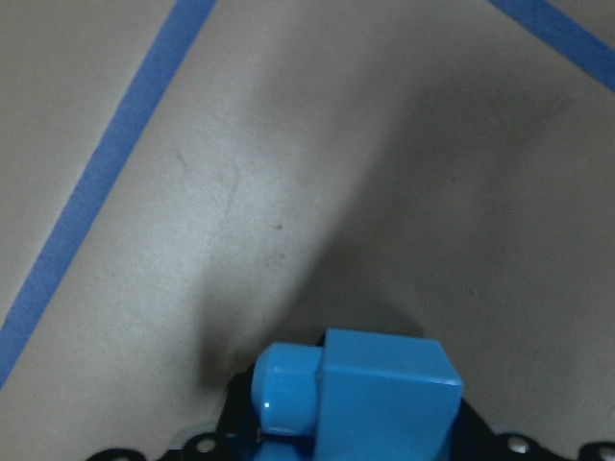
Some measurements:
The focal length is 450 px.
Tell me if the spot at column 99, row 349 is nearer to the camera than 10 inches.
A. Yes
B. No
A.
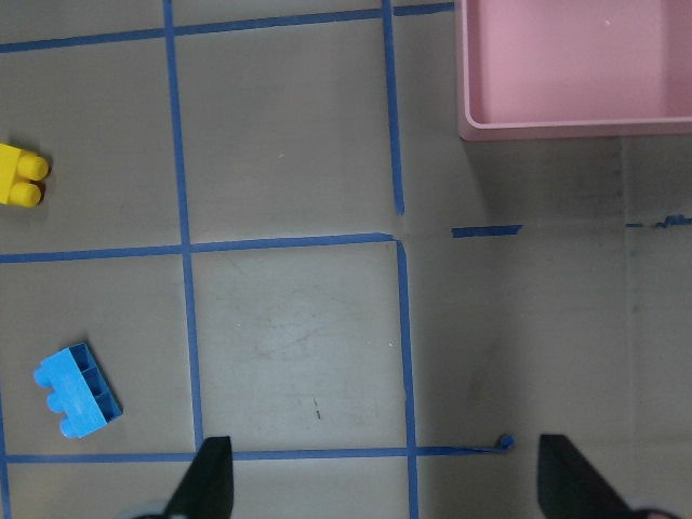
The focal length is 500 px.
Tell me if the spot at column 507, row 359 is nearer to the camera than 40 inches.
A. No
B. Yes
B.
